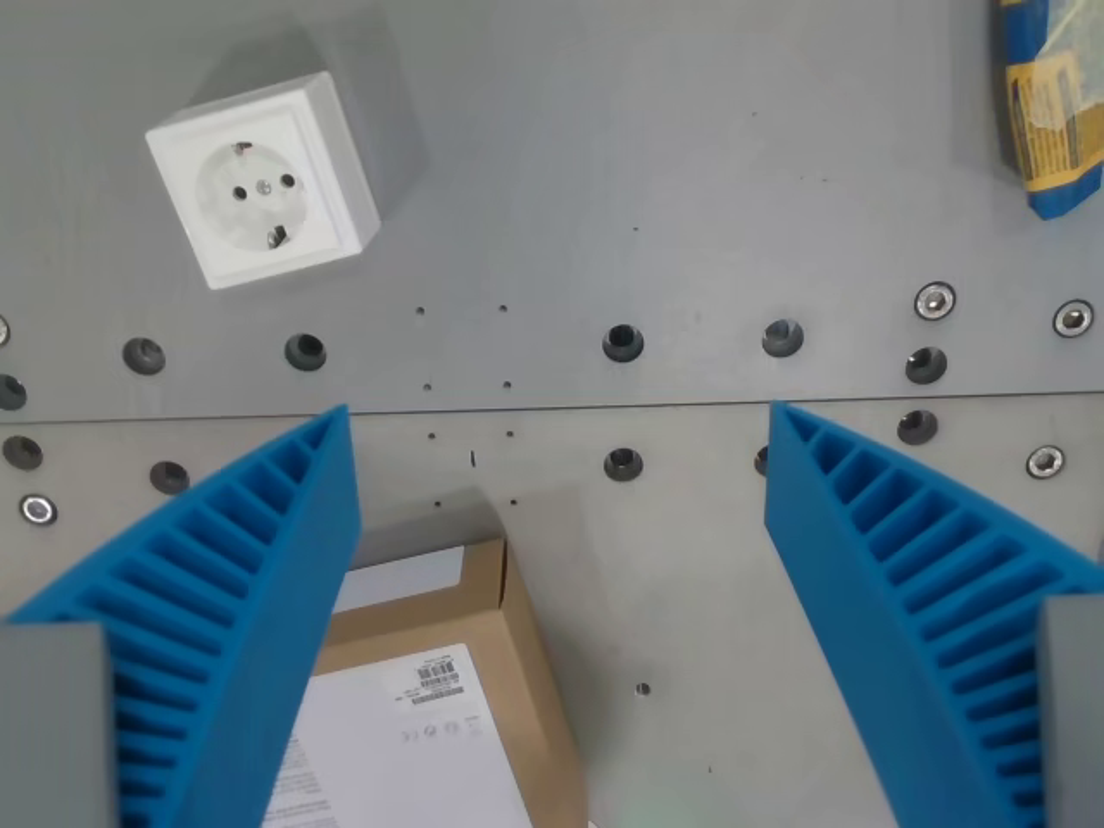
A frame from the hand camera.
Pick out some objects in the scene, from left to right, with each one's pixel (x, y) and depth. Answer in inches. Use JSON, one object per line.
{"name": "white power socket", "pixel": [268, 181], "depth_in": 15.6}
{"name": "cardboard box", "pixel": [433, 697], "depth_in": 18.3}
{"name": "blue and yellow package", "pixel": [1054, 49], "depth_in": 15.2}

